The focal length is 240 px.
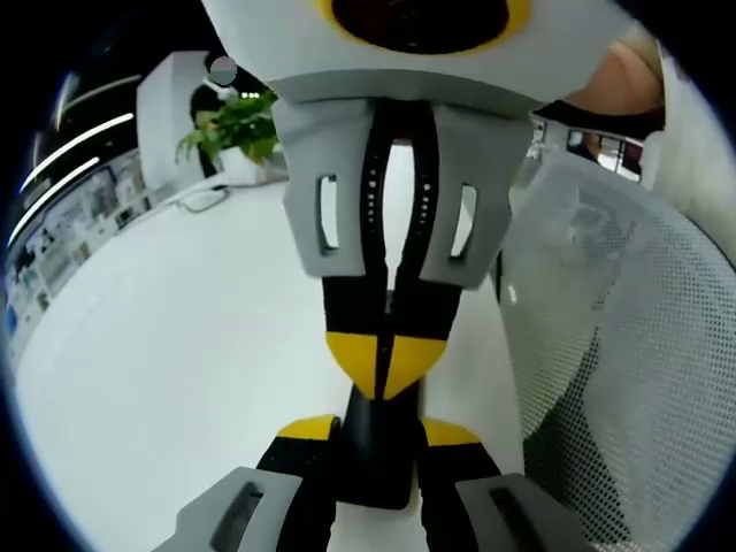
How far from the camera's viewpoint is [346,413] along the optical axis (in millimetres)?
122

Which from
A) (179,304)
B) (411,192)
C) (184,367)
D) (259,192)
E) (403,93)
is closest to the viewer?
(403,93)

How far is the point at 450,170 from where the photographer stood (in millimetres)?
65

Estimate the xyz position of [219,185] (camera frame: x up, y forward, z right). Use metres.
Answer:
(0.360, 0.597, -0.523)

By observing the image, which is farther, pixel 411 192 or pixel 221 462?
pixel 411 192

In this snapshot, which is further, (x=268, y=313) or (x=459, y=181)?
(x=268, y=313)

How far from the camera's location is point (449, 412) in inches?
5.10

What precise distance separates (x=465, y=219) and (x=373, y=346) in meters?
0.32

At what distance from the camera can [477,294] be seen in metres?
0.21

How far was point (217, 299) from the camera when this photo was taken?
20.6cm

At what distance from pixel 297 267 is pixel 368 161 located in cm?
19.6

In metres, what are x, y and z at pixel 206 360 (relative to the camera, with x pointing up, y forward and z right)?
(-0.050, 0.151, -0.137)

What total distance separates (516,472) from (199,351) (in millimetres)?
241

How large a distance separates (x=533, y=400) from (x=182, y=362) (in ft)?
1.00

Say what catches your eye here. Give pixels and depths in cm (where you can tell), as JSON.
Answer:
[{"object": "remote", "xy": [378, 470], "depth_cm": 9.5}, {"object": "green plant", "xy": [223, 127], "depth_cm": 40.8}, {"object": "big white table", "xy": [173, 345]}, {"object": "thin cable", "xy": [201, 197]}]

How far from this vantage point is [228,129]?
16.25 inches

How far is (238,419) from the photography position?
12.0 cm

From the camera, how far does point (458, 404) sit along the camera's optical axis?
5.24 inches
